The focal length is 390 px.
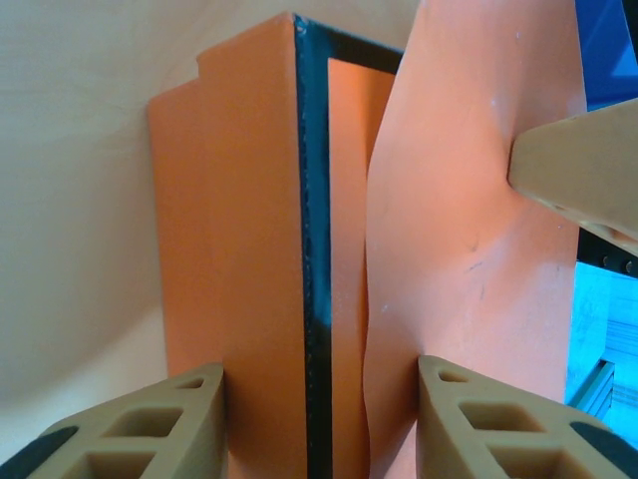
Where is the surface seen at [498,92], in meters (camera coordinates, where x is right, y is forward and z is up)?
(0.048, 0.101, 0.038)

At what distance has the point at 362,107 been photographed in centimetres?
6.6

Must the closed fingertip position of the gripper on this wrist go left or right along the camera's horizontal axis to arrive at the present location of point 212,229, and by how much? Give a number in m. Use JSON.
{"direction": "left", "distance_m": 0.021}

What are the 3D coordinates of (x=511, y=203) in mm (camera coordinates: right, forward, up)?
(58, 115, 10)

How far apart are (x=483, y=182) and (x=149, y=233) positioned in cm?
9.4

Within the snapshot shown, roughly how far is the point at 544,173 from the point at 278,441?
0.090 m

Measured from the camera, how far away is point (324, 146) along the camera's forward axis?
61 millimetres

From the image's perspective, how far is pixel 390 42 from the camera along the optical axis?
17.5 cm

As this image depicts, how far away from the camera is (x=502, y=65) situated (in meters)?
0.102

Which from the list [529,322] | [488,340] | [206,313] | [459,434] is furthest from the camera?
[529,322]

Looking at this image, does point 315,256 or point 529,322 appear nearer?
point 315,256

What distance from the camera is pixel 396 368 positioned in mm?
82

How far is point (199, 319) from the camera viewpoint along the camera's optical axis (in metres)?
0.100

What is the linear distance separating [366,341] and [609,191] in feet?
0.220

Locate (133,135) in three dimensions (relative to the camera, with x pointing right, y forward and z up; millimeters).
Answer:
(-51, 107, 28)

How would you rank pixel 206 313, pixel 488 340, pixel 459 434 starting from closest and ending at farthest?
pixel 459 434 → pixel 206 313 → pixel 488 340

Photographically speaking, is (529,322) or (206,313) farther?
(529,322)

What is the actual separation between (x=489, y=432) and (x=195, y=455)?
0.159 feet

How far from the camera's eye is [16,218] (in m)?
0.092

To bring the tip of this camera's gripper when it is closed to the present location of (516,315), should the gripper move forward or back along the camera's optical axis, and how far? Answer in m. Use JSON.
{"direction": "forward", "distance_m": 0.036}

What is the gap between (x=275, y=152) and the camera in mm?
61

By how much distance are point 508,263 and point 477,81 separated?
0.189 feet

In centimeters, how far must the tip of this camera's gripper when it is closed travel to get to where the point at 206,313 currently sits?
3.2

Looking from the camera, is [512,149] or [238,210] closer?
[238,210]

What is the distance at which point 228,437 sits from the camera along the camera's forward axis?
86mm

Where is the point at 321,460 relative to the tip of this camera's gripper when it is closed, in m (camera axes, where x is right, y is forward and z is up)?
(0.000, -0.023, -0.006)
